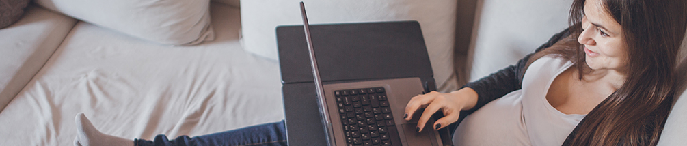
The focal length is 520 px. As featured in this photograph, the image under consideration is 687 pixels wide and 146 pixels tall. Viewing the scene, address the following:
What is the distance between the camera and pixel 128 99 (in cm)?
132

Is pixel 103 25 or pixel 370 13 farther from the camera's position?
pixel 103 25

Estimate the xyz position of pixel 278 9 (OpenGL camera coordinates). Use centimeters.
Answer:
(-16, 16, -132)

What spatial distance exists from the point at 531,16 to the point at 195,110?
82 cm

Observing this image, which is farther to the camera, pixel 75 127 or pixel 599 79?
pixel 75 127

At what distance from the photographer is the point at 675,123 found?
702 mm

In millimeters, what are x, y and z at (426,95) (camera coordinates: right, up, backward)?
(151, -42, -947)

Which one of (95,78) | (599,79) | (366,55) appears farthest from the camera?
(95,78)

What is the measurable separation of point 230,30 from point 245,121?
405 mm

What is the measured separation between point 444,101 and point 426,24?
37 centimetres

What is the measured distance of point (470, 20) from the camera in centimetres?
145

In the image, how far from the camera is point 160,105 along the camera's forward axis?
1315 millimetres

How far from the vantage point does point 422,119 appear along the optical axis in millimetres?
918

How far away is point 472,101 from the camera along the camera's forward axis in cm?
103

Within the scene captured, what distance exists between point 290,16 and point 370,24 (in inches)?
8.4

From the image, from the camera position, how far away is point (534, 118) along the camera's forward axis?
90 cm

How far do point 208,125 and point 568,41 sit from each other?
2.72ft

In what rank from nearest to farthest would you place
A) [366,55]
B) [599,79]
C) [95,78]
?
[599,79] < [366,55] < [95,78]

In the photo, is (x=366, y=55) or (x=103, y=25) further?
(x=103, y=25)

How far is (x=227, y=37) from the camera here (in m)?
1.56

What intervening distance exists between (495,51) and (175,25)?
2.84 feet

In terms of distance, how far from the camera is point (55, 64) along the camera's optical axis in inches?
56.3

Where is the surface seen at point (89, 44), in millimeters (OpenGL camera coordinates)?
(-723, 81, -1503)
